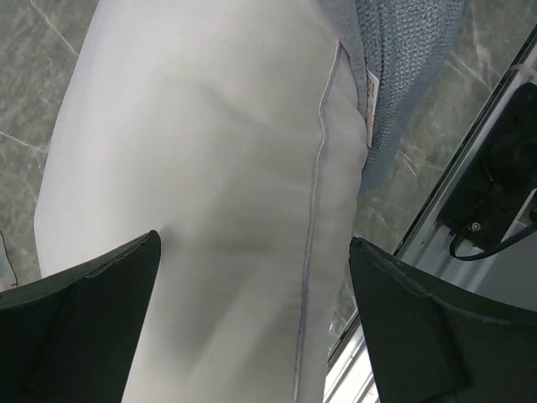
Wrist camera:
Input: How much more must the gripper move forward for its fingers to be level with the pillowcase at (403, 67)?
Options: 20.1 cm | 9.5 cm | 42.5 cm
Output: 9.5 cm
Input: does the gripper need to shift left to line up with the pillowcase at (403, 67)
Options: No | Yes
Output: No
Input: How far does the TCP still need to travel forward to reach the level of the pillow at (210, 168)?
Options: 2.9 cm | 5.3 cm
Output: 2.9 cm
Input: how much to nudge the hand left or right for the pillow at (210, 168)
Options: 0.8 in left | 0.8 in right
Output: 0.8 in left
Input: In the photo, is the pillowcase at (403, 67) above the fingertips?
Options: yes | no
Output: yes
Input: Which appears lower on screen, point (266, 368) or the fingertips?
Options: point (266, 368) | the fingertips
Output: point (266, 368)
